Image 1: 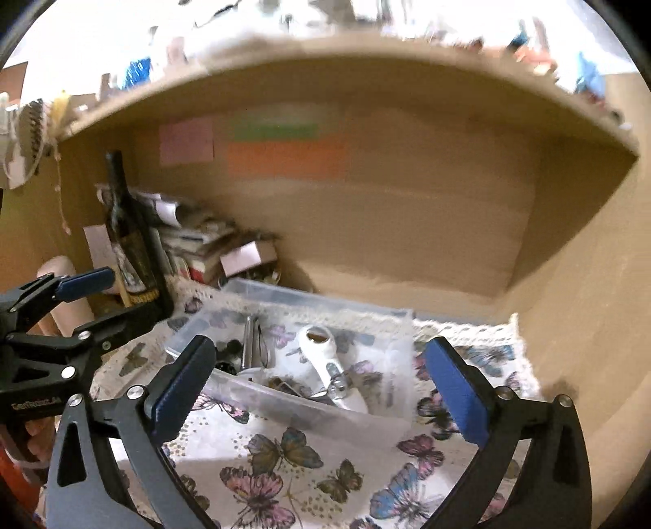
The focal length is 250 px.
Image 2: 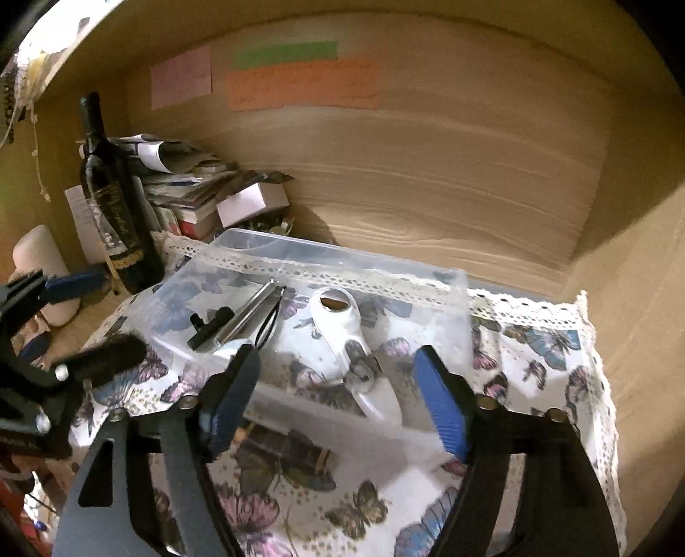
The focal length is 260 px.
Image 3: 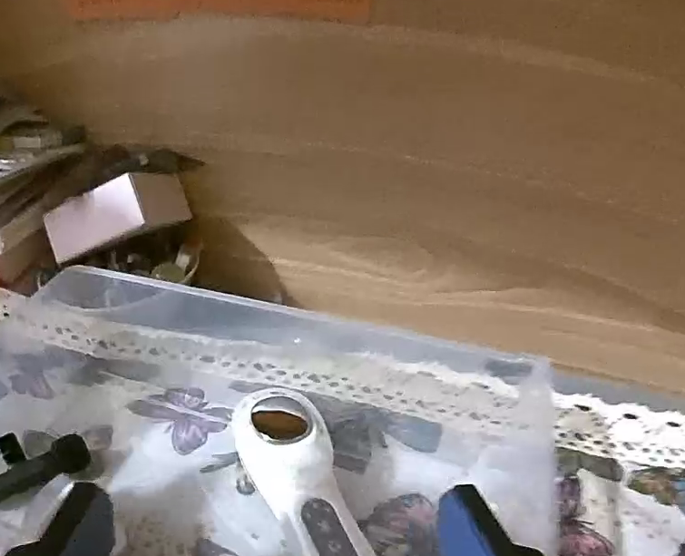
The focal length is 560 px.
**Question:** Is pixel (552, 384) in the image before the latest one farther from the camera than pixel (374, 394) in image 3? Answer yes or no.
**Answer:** no

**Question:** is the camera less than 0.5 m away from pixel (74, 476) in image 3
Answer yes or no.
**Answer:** yes

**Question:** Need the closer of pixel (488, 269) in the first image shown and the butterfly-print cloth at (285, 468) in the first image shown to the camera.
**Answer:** butterfly-print cloth at (285, 468) in the first image shown

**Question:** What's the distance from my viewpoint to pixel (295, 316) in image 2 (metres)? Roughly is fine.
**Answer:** 0.28

